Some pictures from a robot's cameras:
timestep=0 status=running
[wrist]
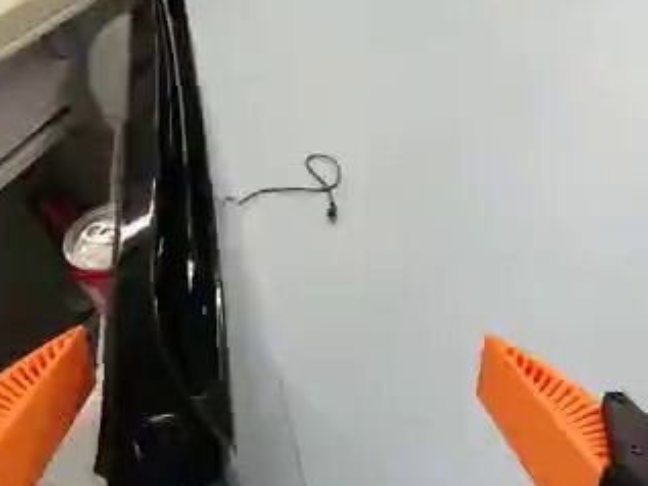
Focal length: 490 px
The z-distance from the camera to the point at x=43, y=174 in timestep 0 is 0.7 metres.
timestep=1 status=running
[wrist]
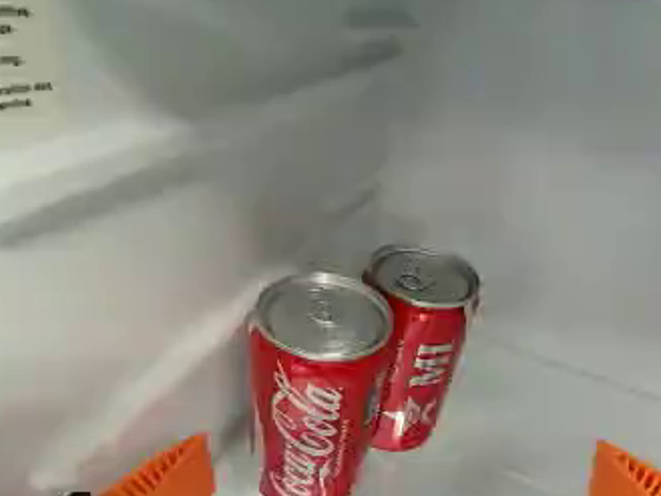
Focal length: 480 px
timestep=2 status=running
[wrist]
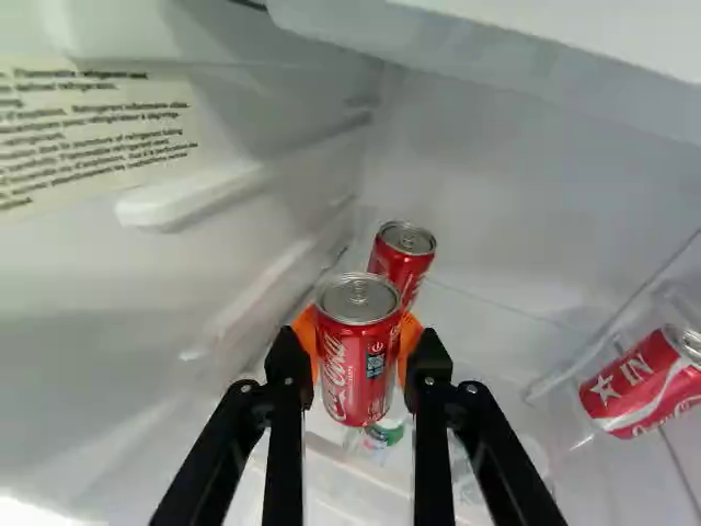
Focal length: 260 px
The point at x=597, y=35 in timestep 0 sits 1.9 metres from the camera.
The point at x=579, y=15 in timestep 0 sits 2.1 metres from the camera.
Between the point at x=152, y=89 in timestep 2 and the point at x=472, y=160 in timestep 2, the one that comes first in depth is the point at x=152, y=89 in timestep 2.
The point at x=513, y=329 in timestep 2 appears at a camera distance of 0.4 metres.
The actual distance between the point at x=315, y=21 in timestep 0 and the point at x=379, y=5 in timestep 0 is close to 0.3 metres.
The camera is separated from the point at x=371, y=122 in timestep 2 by 0.3 metres.
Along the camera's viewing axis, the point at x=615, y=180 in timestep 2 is 0.3 metres out.
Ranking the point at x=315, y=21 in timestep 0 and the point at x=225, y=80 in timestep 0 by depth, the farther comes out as the point at x=315, y=21 in timestep 0.
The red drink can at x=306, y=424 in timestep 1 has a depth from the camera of 0.2 metres.
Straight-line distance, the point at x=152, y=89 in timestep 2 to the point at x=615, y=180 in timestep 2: 0.4 metres.
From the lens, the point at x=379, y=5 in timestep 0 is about 2.2 metres away.
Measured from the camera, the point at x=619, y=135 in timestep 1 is 0.3 metres away.
